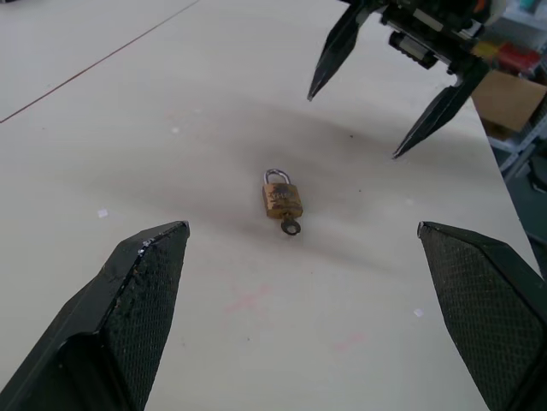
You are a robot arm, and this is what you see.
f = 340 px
**Question:** The surface at (429, 48) is how far from the surface at (361, 229)? Answer in mm.
**Answer:** 117 mm

**Question:** Which is nearer to the camera, would you say: the surface at (473, 248) or the surface at (361, 229)?
**Answer:** the surface at (473, 248)

**Question:** Looking at this photo, what's the depth of the surface at (354, 282)? Answer in mm.
**Answer:** 186 mm

**Question:** Tell me if the surface at (244, 101) is farther away than the surface at (429, 48).
**Answer:** yes

**Question:** If you measured straight from the surface at (354, 282) to the surface at (244, 101) with a ruler, what would you get? Answer in mm.
**Answer:** 180 mm

**Question:** By what amount is the surface at (262, 138) deeper than the surface at (491, 298)? Answer in mm.
**Answer:** 188 mm

